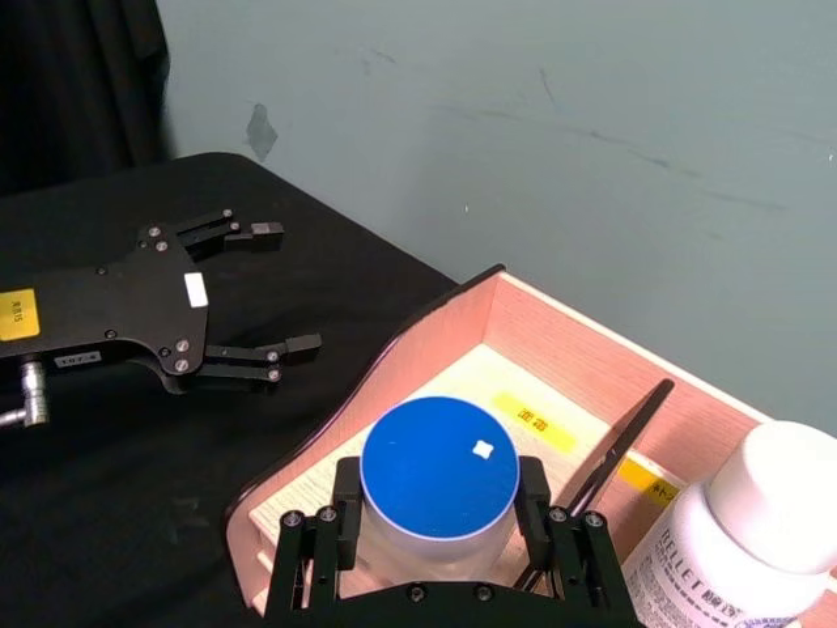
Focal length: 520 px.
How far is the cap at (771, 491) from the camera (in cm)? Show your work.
Real size ≈ 3.9 cm
Edges: (771, 421), (771, 565)
Size in the image = 565 - 421 = 144 px
Depth = focal length · real size / size in the image = 520 · 3.9 / 144 = 14.1 cm
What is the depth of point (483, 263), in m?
0.505
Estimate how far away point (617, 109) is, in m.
0.358
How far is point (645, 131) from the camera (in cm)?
35.2
